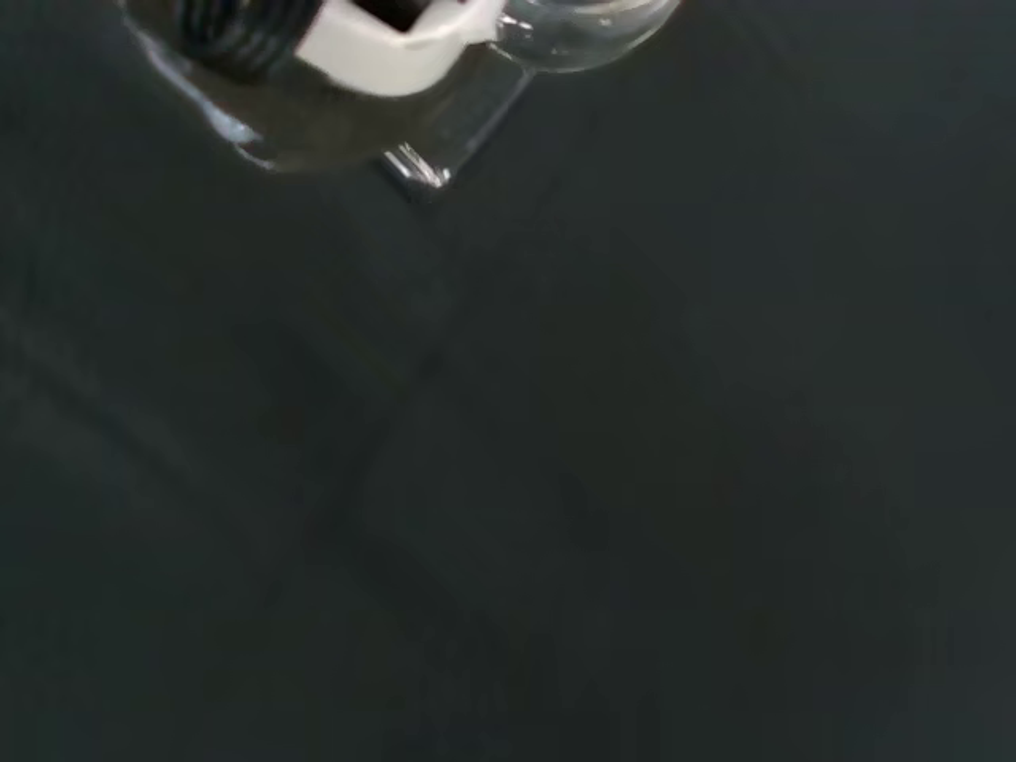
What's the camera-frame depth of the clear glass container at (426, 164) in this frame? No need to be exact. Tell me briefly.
Estimated at 41 centimetres.
